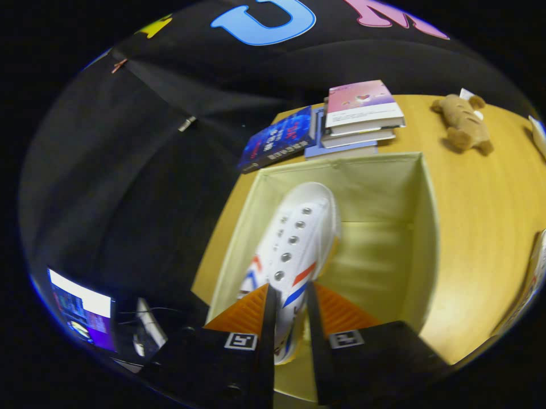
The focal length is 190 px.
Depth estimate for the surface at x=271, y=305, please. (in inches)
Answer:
4.2 inches
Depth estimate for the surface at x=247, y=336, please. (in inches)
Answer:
2.6 inches
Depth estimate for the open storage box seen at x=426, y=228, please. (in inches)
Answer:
5.0 inches
